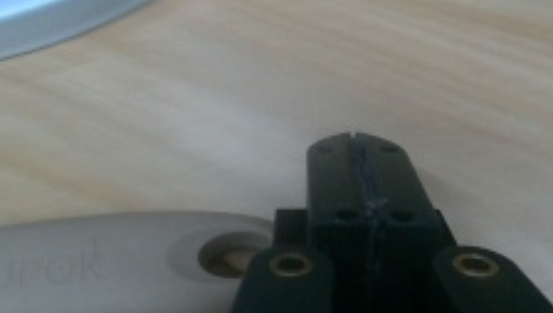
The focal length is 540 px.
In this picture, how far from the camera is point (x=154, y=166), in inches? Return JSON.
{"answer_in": 4.6}
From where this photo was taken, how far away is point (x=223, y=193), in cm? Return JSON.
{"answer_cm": 11.4}
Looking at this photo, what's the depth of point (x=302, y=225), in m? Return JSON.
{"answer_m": 0.088}
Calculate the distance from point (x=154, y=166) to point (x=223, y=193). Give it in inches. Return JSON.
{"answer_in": 0.7}
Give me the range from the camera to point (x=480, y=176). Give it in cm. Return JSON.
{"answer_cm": 11.4}
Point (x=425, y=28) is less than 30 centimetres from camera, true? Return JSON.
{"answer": true}
